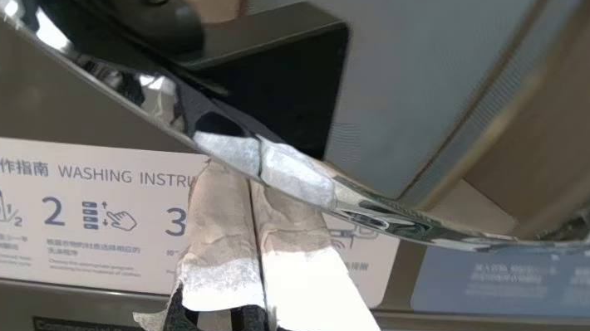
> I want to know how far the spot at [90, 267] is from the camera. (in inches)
11.9 in
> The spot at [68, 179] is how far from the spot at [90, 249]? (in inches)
1.8 in
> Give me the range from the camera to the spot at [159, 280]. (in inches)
12.2 in
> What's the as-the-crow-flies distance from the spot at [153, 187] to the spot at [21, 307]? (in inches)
5.0 in
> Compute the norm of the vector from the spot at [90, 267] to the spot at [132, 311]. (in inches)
1.5 in
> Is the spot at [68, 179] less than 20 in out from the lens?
yes
